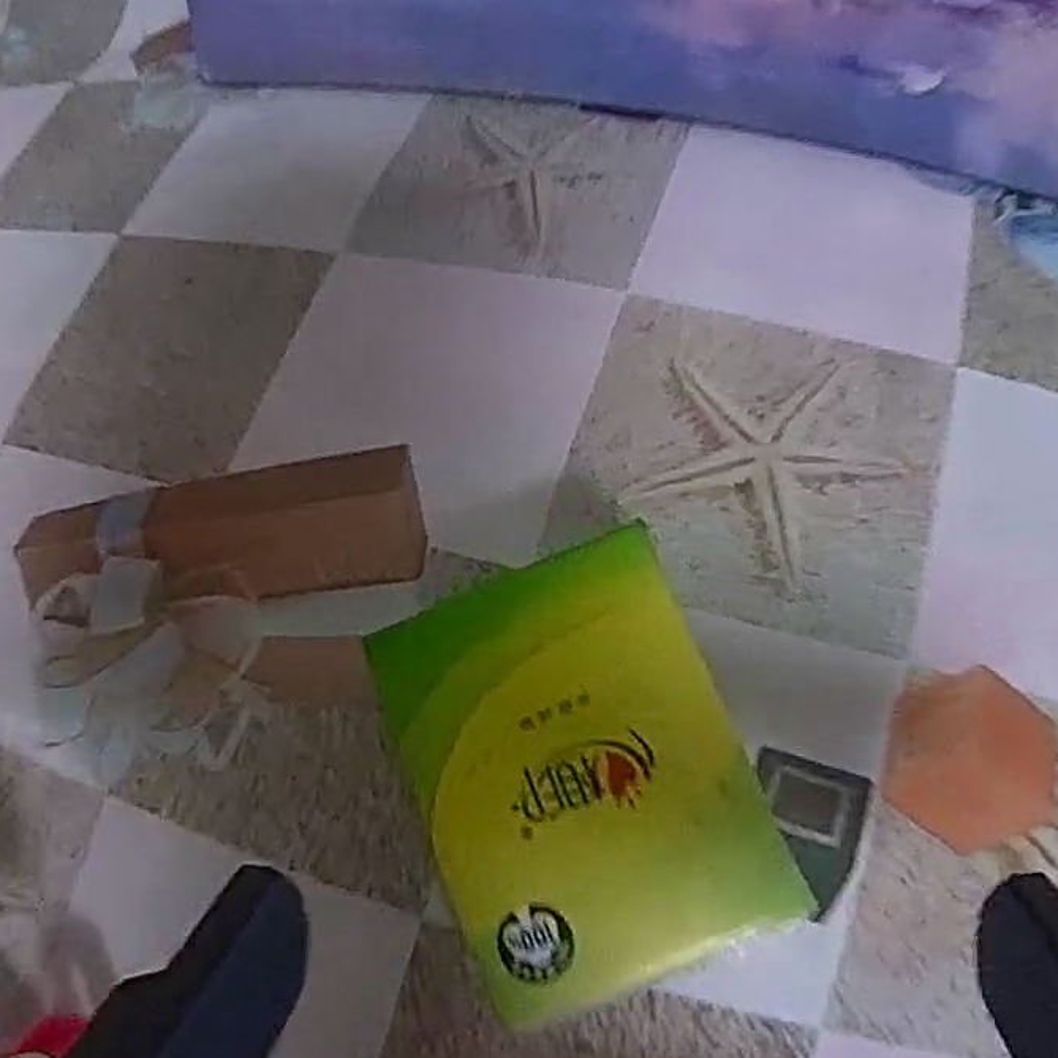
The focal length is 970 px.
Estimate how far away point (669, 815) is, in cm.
13.1
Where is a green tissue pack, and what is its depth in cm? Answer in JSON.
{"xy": [585, 777], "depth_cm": 13.3}
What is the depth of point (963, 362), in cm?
17.9
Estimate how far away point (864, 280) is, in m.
0.187
